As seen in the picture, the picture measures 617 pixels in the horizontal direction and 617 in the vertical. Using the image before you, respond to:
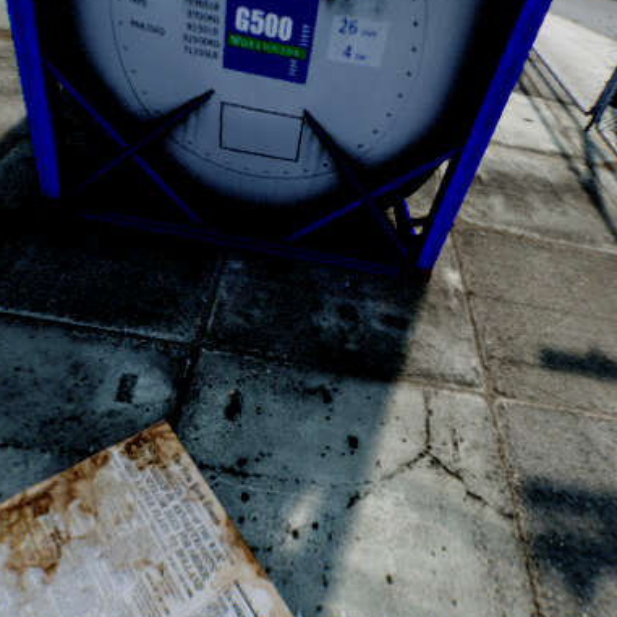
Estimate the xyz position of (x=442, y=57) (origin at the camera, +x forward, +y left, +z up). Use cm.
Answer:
(298, -81, 151)

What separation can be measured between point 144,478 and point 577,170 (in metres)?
5.88

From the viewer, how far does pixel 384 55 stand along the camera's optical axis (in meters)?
2.92

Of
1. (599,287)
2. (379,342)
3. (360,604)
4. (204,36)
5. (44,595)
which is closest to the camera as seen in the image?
(44,595)

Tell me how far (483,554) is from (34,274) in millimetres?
3106

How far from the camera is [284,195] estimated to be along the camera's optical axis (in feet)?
12.3

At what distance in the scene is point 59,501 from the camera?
2.47 meters

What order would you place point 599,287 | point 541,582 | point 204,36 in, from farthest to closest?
point 599,287 > point 204,36 > point 541,582

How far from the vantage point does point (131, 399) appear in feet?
9.50

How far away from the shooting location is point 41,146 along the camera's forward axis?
3.47m

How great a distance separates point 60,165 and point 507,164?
4673 mm

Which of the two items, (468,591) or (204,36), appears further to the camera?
(204,36)

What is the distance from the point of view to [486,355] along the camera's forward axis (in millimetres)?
3618

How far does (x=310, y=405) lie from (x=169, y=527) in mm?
987

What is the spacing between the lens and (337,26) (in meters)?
2.79

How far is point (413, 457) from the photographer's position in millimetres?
2955

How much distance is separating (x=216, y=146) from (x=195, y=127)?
18cm

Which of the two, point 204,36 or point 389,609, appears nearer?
point 389,609

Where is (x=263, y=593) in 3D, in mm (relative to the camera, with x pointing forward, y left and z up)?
(2355, 194, -1232)

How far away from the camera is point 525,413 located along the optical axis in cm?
332

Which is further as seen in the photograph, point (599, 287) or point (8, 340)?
point (599, 287)

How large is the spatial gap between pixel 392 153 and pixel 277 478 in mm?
2180

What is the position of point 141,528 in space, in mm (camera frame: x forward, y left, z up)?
(2450, 755, -991)
